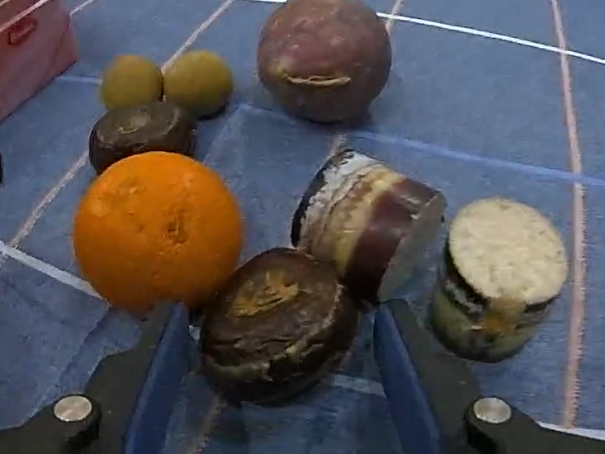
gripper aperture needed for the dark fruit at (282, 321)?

About 3.7 centimetres across.

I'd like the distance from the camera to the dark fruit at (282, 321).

10.7 centimetres.

